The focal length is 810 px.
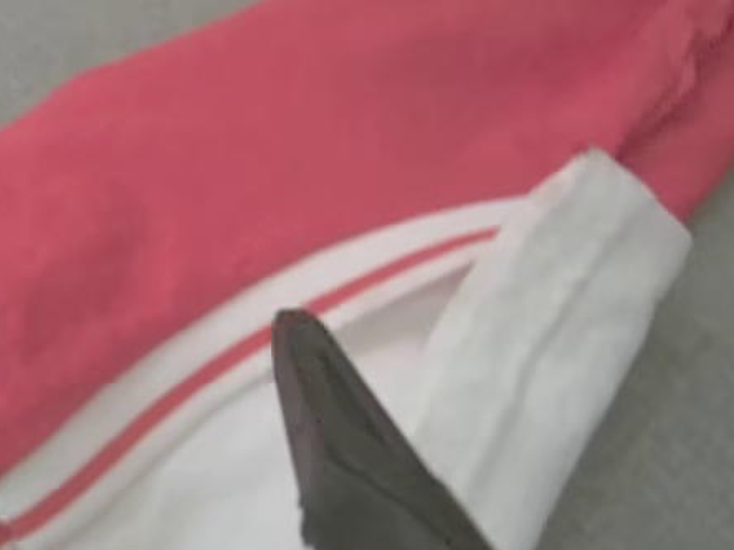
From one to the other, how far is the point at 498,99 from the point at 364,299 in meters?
0.080

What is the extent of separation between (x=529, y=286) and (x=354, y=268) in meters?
0.033

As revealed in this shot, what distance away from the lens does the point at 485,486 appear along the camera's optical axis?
159 mm

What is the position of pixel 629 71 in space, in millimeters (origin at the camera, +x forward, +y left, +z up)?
(235, -64, 52)

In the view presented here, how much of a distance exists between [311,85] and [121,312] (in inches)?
3.16

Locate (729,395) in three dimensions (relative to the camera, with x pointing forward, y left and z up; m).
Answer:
(0.210, -0.077, -0.027)

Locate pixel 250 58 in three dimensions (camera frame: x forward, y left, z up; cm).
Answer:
(20.0, 2.8, 5.4)

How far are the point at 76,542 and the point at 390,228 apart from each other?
92mm

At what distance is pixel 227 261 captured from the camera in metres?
0.169

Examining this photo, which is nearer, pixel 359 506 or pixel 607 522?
pixel 359 506

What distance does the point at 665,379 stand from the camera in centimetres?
20.8

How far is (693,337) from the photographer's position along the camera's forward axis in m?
0.217

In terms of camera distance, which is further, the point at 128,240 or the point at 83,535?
the point at 128,240

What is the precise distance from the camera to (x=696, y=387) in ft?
0.684

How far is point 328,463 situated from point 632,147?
170 millimetres

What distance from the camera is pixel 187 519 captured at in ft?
0.486

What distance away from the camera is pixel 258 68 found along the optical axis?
0.199 meters

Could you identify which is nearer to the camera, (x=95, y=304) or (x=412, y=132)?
(x=95, y=304)

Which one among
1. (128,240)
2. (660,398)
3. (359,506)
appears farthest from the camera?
(660,398)

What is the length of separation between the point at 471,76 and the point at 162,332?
11.2cm

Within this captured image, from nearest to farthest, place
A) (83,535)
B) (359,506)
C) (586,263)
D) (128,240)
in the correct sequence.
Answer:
(359,506) → (83,535) → (128,240) → (586,263)

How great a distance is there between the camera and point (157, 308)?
0.156 metres

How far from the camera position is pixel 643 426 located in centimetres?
19.9
